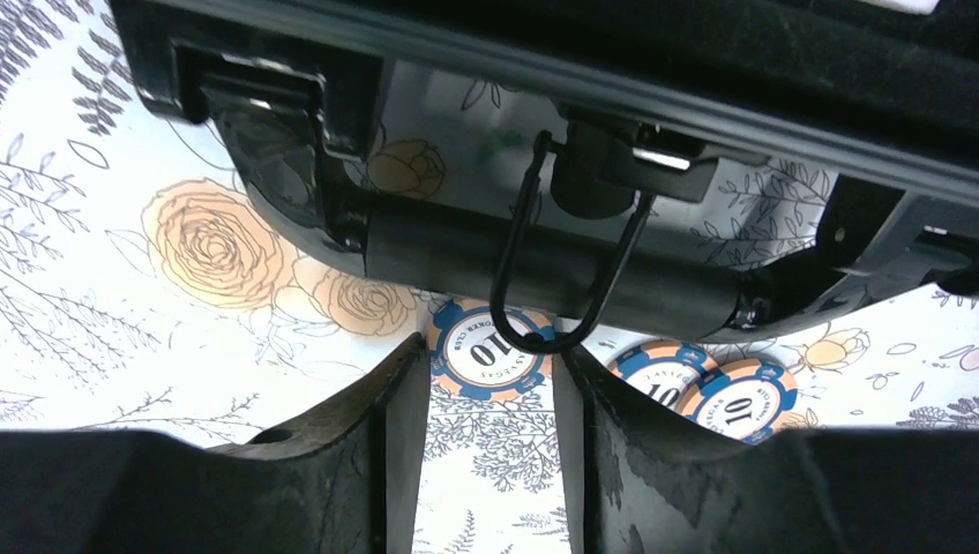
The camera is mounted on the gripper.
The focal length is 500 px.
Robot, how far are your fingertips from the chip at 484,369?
1.1cm.

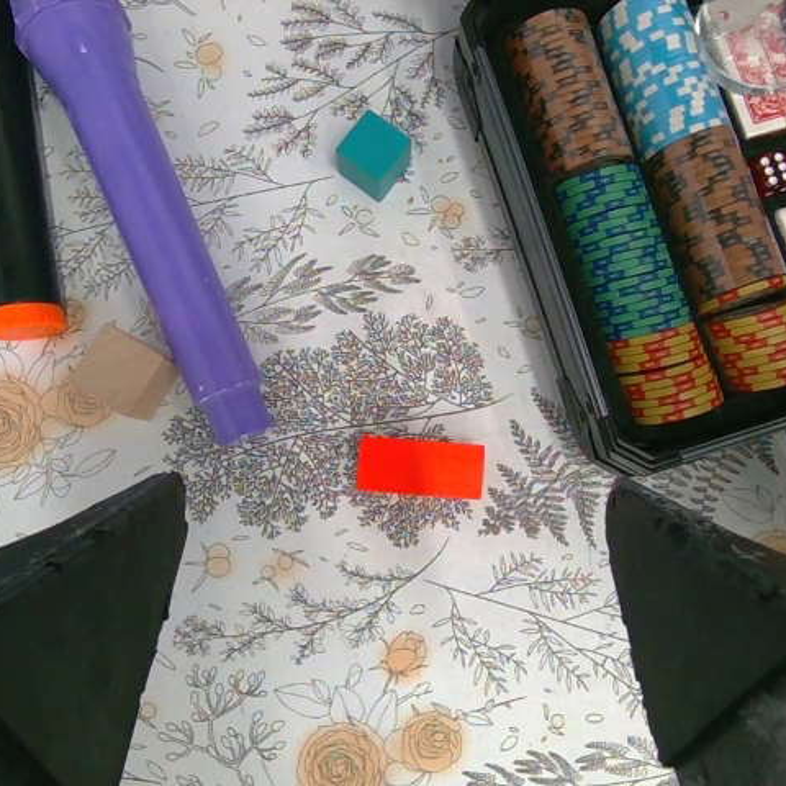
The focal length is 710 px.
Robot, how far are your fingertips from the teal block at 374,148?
21.0cm.

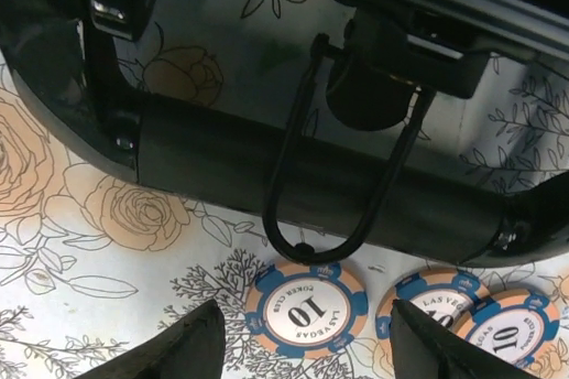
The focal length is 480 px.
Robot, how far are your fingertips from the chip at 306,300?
0.4cm.

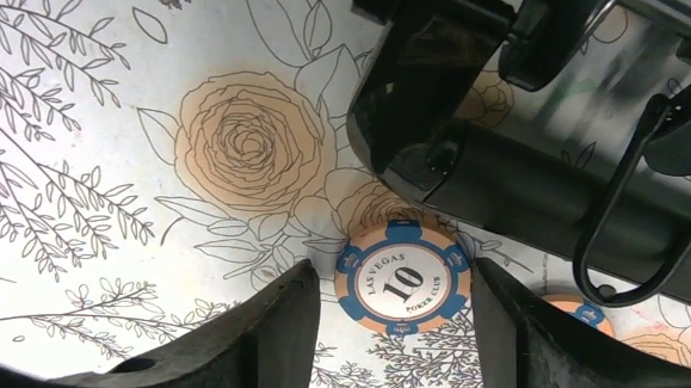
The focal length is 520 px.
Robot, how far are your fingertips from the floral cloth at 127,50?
8.8cm.

